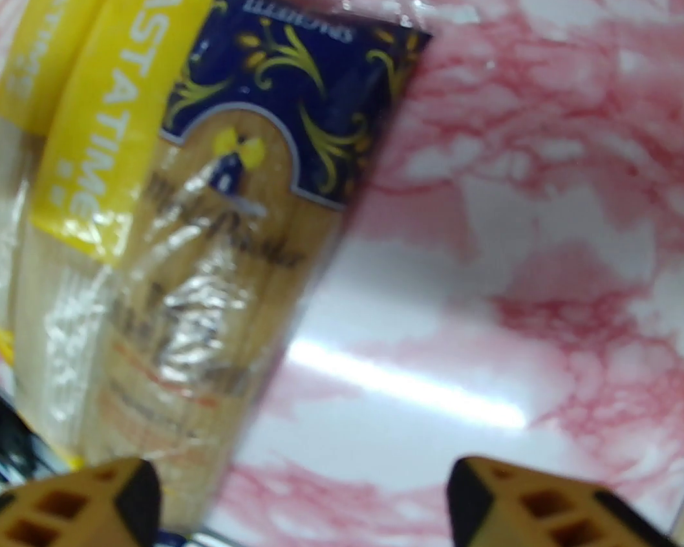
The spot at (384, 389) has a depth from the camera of 171 mm.
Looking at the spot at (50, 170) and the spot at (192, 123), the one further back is the spot at (50, 170).
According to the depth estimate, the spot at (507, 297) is 153 mm from the camera.
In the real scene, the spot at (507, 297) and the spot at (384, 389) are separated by 62 mm, point to point.
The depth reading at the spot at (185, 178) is 140 mm.
